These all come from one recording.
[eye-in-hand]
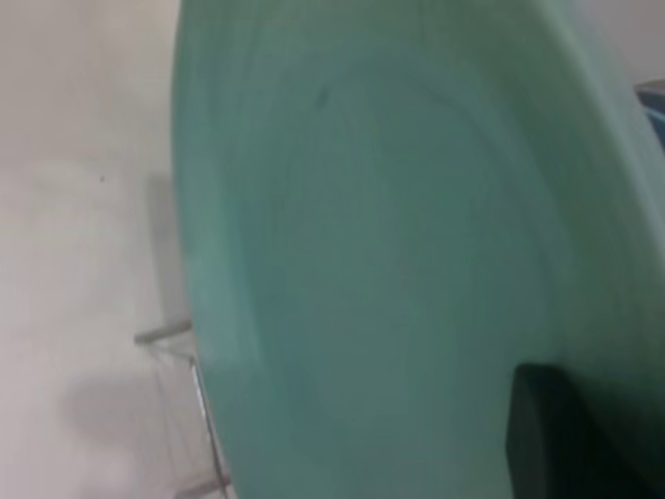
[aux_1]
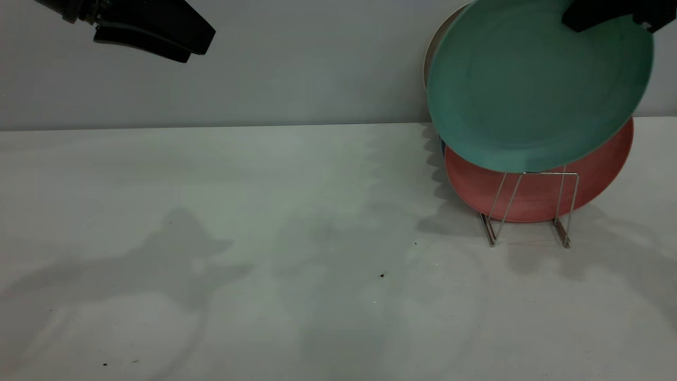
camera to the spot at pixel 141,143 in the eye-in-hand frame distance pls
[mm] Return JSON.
{"result_mm": 355}
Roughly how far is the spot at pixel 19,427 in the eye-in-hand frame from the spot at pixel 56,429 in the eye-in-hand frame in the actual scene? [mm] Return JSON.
{"result_mm": 17}
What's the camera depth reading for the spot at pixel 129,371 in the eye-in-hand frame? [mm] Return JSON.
{"result_mm": 331}
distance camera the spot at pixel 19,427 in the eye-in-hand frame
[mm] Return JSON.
{"result_mm": 307}
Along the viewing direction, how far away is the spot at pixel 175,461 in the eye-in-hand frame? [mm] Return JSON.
{"result_mm": 332}
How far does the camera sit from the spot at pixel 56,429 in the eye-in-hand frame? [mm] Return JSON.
{"result_mm": 313}
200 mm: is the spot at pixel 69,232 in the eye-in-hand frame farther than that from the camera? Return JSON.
{"result": true}
